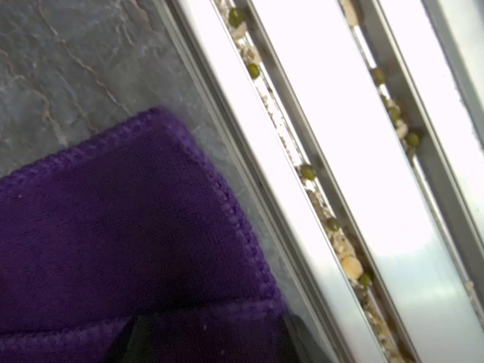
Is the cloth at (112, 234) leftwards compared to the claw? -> Yes.
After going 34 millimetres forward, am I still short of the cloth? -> No.
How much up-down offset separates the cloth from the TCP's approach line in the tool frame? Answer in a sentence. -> Shift 24 millimetres up to line up.
